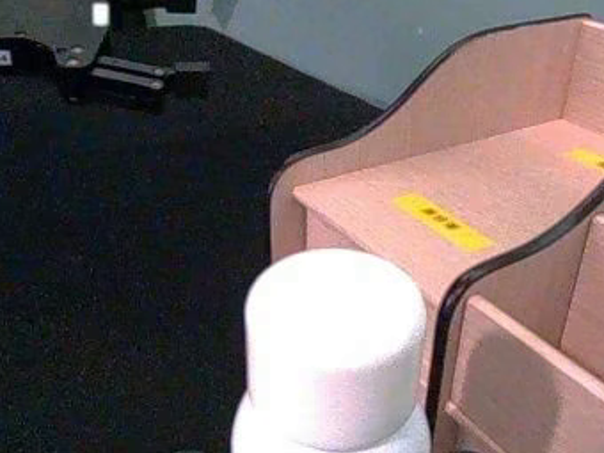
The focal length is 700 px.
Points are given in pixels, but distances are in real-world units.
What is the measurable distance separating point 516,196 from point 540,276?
2.77 inches

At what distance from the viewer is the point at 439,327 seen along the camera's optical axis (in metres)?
0.234

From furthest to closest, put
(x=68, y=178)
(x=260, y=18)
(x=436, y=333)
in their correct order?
(x=260, y=18)
(x=68, y=178)
(x=436, y=333)

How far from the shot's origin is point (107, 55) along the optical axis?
372 millimetres

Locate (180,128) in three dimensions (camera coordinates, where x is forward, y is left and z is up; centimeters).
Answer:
(59.4, 10.3, 8.2)

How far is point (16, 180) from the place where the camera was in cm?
50.4

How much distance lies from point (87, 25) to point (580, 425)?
0.305 metres

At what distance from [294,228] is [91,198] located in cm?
21.6

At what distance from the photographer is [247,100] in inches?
25.90

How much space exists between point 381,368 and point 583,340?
6.80 inches

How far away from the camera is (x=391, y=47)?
24.26 inches

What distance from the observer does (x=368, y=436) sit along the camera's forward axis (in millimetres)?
131

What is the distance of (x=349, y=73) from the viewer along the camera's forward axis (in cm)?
67.9

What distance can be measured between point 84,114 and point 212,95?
0.121 meters

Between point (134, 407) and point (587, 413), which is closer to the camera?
point (587, 413)

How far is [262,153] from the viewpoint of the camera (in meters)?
0.552

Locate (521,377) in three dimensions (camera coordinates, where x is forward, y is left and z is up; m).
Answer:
(0.215, -0.068, -0.047)

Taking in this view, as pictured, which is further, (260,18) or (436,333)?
(260,18)

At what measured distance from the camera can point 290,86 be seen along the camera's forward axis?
69.4 cm

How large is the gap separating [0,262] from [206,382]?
16.7 cm

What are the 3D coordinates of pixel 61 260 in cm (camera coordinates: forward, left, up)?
(41.2, 14.3, -2.0)

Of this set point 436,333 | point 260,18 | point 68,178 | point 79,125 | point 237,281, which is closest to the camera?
point 436,333

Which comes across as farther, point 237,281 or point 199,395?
point 237,281
